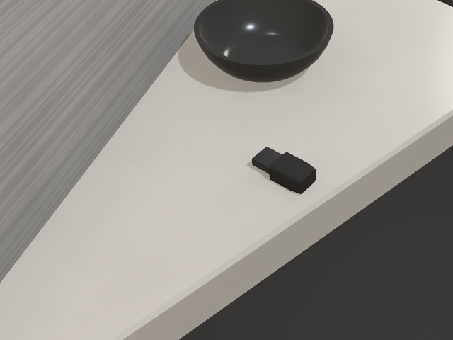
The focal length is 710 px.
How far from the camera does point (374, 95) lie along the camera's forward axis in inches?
15.68

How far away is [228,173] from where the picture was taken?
35.6 cm

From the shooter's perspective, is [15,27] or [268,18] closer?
[15,27]

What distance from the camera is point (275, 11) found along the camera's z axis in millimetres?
438

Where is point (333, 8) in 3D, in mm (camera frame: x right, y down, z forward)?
(71, -107, 469)

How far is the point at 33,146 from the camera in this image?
312 millimetres

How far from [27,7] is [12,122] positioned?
1.86 inches

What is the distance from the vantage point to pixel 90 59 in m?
0.341

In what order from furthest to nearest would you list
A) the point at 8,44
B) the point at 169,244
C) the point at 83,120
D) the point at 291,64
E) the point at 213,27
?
the point at 213,27 > the point at 291,64 > the point at 83,120 > the point at 169,244 > the point at 8,44

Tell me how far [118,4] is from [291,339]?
3.318ft

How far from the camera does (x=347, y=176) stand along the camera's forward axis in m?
0.352

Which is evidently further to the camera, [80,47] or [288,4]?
[288,4]

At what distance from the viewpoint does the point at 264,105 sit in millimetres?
396

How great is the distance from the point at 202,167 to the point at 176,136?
2.9 centimetres

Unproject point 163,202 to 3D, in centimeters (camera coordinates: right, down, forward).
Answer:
(-3.1, 1.6, 34.3)

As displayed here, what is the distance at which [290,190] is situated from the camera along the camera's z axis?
344 millimetres

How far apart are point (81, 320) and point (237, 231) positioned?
0.081 metres

